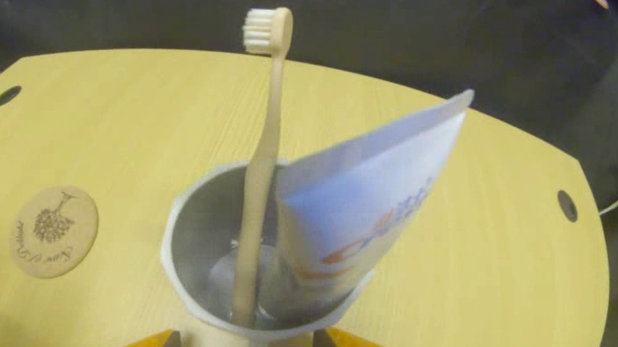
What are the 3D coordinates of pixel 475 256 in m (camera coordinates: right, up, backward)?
(0.157, -0.078, -0.228)

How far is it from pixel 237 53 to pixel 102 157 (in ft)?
0.95

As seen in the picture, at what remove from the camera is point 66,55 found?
362 millimetres

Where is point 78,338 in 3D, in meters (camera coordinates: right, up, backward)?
(-0.151, -0.127, -0.122)

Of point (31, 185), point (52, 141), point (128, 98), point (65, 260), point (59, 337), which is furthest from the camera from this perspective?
point (128, 98)

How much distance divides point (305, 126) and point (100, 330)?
275mm

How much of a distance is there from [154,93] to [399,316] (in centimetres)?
35.8

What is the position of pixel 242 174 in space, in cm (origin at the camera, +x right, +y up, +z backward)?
(-3.0, 0.0, -13.0)

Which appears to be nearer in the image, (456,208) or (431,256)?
(431,256)

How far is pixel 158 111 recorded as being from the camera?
282 mm

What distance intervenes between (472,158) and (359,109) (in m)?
0.15

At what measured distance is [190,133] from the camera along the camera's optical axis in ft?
0.88

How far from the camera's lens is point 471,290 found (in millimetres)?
205

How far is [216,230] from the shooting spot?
0.15m

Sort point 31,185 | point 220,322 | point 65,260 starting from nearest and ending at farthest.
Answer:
point 220,322, point 65,260, point 31,185

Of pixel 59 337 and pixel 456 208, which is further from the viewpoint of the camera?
pixel 456 208

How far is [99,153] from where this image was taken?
23.2 cm

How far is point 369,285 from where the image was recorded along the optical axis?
0.20 metres

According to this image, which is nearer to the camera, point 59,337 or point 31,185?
point 59,337

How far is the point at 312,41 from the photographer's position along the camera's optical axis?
391 millimetres

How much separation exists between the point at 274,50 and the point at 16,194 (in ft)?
0.94

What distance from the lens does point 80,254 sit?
162 mm

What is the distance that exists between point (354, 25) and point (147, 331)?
1.467ft
